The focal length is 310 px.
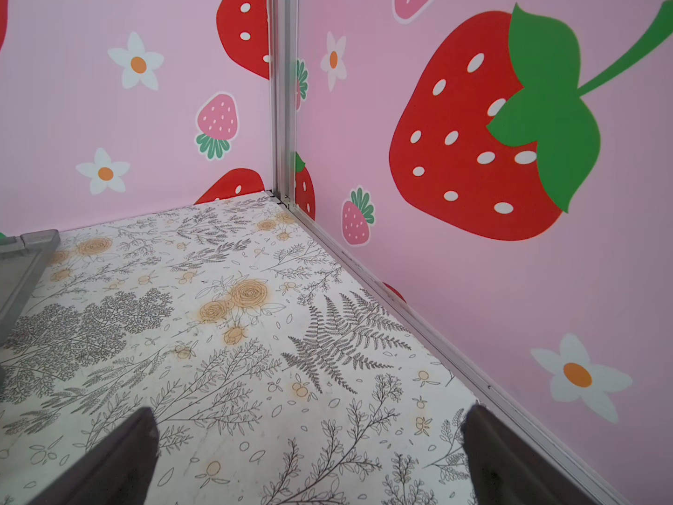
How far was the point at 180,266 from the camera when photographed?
360mm

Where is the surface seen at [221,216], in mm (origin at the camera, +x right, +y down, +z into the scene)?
(-175, -51, 462)

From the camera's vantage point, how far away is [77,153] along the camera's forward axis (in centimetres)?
39.4

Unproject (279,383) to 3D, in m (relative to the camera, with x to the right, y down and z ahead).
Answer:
(-0.048, 0.100, 0.257)

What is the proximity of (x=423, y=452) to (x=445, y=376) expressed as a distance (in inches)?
2.73

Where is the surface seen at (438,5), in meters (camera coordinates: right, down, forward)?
(0.087, -0.198, 0.274)

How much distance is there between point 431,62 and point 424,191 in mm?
112

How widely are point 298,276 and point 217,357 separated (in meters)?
0.130

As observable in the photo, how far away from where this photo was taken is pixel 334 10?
15.04 inches

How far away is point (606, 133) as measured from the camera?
209mm

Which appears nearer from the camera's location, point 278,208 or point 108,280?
point 108,280

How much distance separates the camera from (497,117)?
0.847 ft

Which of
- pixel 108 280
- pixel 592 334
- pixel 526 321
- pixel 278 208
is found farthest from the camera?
pixel 278 208

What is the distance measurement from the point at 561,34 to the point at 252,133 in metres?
0.430

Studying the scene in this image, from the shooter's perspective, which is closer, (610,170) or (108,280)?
(610,170)

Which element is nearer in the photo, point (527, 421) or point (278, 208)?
point (527, 421)

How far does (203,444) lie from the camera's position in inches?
8.39

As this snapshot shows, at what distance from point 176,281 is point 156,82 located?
0.273 meters

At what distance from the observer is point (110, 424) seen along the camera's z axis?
0.705 feet

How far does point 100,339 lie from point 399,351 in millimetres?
273

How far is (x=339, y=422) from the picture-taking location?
0.781 ft

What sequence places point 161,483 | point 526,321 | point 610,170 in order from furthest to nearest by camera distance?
point 526,321 > point 610,170 > point 161,483

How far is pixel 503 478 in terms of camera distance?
0.268 ft
